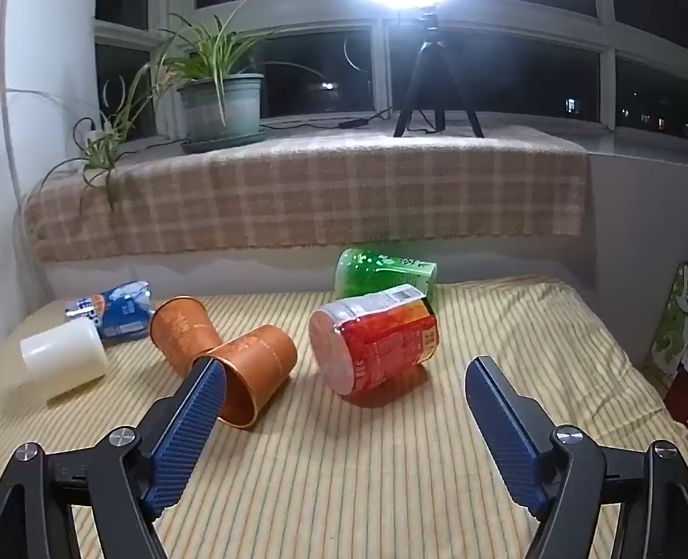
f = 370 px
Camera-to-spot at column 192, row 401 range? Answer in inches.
3.7 in
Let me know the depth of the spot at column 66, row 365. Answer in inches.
11.9 in
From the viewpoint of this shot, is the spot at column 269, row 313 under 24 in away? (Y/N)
Y
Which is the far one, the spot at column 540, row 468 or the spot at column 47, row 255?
the spot at column 47, row 255
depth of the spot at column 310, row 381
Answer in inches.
13.7 in
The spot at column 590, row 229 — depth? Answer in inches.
19.0 in
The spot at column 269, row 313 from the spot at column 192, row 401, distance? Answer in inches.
14.9 in
